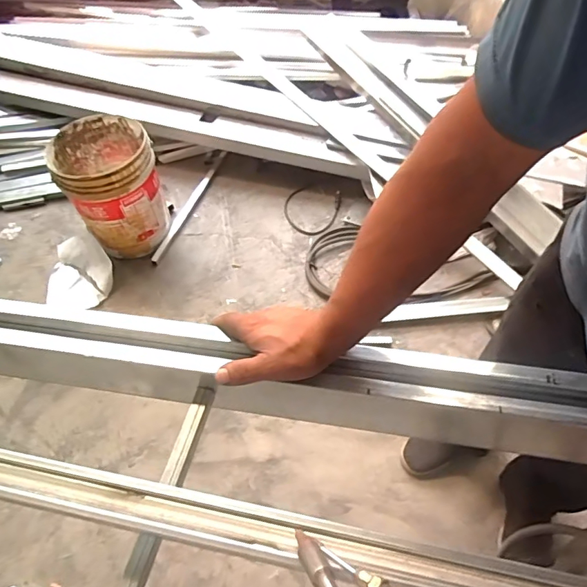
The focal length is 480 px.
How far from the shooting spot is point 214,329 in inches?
21.58

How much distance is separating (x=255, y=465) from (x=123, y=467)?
0.355 metres

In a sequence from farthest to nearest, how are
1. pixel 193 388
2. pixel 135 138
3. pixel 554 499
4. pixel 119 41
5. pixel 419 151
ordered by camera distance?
pixel 119 41 > pixel 135 138 > pixel 554 499 > pixel 193 388 > pixel 419 151

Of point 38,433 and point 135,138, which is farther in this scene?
point 135,138

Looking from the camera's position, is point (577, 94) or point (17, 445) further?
point (17, 445)

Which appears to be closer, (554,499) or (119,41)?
(554,499)

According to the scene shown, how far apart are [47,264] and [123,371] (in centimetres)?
143.0

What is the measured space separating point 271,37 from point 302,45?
0.154m

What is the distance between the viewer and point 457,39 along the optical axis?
6.961ft

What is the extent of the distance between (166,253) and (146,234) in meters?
0.103

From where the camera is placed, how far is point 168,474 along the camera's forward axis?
50.4 centimetres

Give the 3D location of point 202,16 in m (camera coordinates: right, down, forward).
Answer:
(-0.464, -1.418, 2.429)

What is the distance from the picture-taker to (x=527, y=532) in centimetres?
94.4

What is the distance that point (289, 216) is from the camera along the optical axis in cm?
180.6

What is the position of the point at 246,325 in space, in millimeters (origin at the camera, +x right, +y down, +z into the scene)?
(-51, 35, 515)

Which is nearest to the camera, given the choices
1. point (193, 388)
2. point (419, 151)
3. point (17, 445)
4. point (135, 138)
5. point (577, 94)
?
point (577, 94)

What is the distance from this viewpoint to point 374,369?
0.527 m

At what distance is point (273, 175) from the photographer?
6.241 ft

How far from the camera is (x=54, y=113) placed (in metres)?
2.152

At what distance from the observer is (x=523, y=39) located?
268 millimetres

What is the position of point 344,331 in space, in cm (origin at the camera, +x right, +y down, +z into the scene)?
(5.0, 3.8, 46.6)

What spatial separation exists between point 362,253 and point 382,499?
96.2 centimetres

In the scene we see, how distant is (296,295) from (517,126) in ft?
4.196
